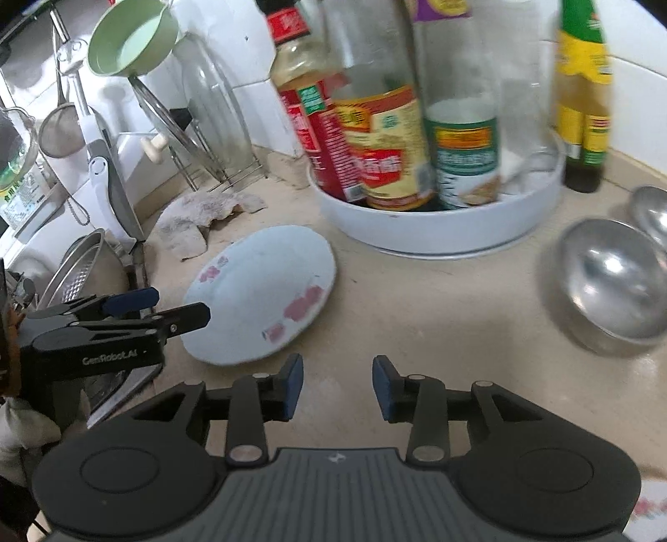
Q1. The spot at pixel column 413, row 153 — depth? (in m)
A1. 0.215 meters.

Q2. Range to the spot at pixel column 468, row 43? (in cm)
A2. 14.5 centimeters.

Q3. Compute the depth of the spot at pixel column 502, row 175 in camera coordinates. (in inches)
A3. 10.0 inches.

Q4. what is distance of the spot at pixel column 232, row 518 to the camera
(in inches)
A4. 1.5 inches.

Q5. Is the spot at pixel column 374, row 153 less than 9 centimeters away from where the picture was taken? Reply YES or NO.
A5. NO.

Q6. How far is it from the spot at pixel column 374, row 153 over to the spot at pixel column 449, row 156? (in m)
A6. 0.059 meters.

